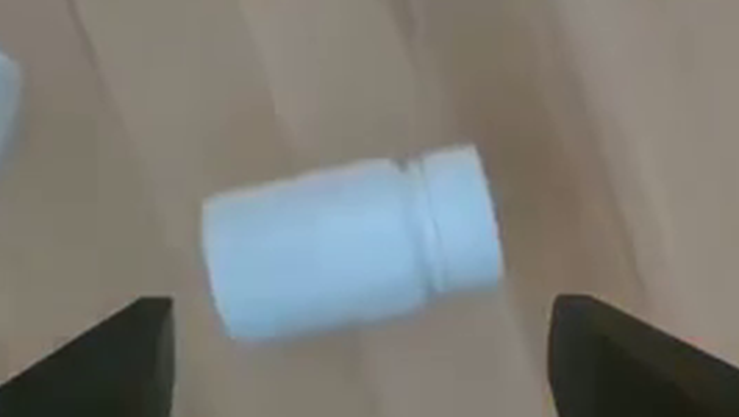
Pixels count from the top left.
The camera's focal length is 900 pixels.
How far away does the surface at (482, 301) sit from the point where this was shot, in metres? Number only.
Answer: 0.257
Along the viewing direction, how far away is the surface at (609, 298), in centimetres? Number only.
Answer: 25.7
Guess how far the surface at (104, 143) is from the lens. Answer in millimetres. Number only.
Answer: 250
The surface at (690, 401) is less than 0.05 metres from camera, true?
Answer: No
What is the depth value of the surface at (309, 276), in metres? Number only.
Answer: 0.214
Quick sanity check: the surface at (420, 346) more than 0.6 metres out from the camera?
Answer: No
